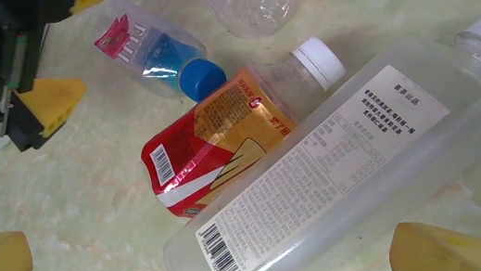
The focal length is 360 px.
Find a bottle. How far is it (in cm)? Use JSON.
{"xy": [411, 122], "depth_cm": 14.6}
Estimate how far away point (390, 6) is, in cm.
23.2
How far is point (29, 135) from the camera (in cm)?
24.3
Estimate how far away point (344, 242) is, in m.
0.162
